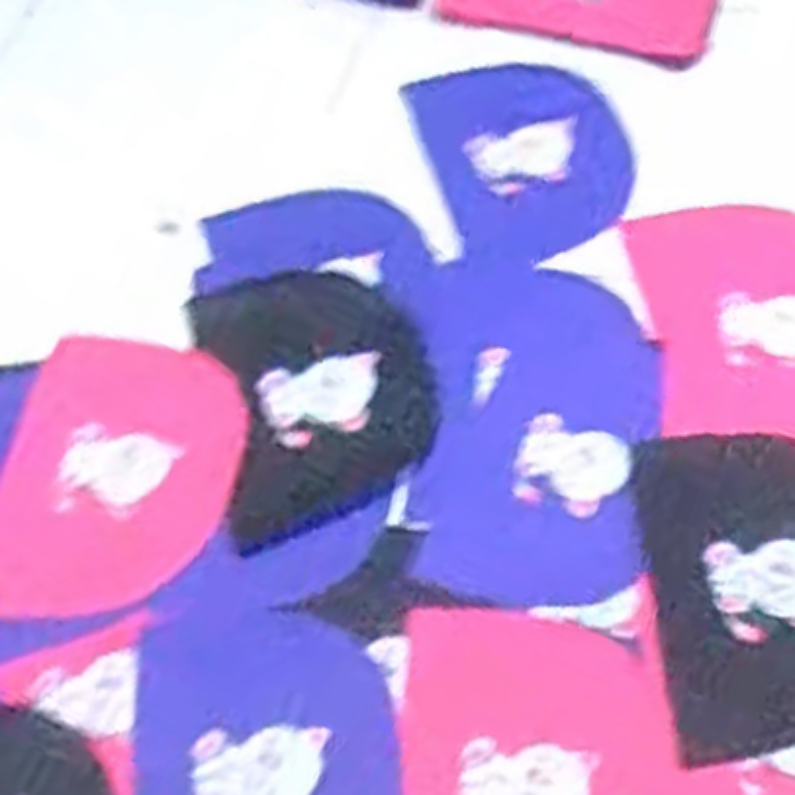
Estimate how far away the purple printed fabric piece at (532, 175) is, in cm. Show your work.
Edges: (475, 68), (549, 258)
Actual size ~ 20.9 cm
Apparent size = sqrt((549 - 475)**2 + (258 - 68)**2) = 204 px
Focal length ~ 1430 px
Distance from the camera = focal length * actual size / apparent size = 1430 * 20.9 / 204 = 146.5 cm
